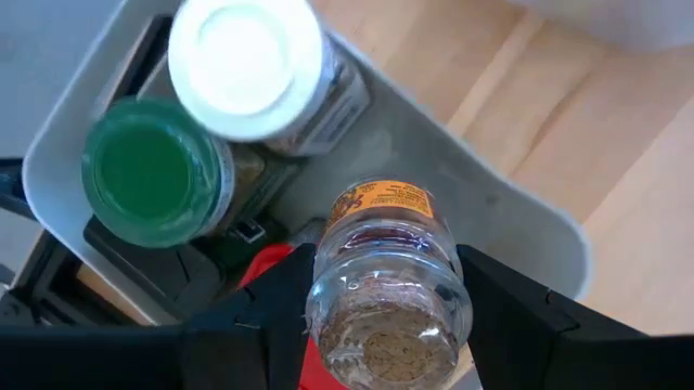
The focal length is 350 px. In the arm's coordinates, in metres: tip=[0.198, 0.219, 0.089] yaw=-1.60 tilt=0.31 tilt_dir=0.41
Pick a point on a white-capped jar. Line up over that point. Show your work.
White-capped jar: pixel (243, 65)
Spot straight below the gripper: (382, 259)
Gap right in the image ≈ -0.037 m
Gap up in the image ≈ 0.056 m
Image right, in the arm's axes = (cos(yaw), sin(yaw)) = (cos(-1.60), sin(-1.60)) = (-0.029, -1.000)
Image up, in the arm's axes = (-sin(yaw), cos(yaw)) = (1.000, -0.029)
Move = gap right × image right + gap up × image up = -0.037 × (-0.029, -1.000) + 0.056 × (1.000, -0.029) = (0.057, 0.035) m
Target = tip + move = (0.198, 0.219) + (0.057, 0.035) = (0.255, 0.254) m
Length of the move = √(0.057² + 0.035²) = 0.067 m
Lined up before moving (within 0.02 m)? 0.067 ≥ 0.02, so no
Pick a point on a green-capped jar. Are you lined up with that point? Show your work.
Green-capped jar: pixel (152, 172)
Spot straight below the gripper: (382, 259)
Gap right in the image ≈ -0.068 m
Gap up in the image ≈ 0.027 m
Image right, in the arm's axes = (cos(yaw), sin(yaw)) = (cos(-1.60), sin(-1.60)) = (-0.029, -1.000)
Image up, in the arm's axes = (-sin(yaw), cos(yaw)) = (1.000, -0.029)
Move = gap right × image right + gap up × image up = -0.068 × (-0.029, -1.000) + 0.027 × (1.000, -0.029) = (0.029, 0.067) m
Target = tip + move = (0.198, 0.219) + (0.029, 0.067) = (0.227, 0.286) m
Length of the move = √(0.029² + 0.067²) = 0.073 m
Lined up (within 0.02 m)? 0.073 ≥ 0.02, so no
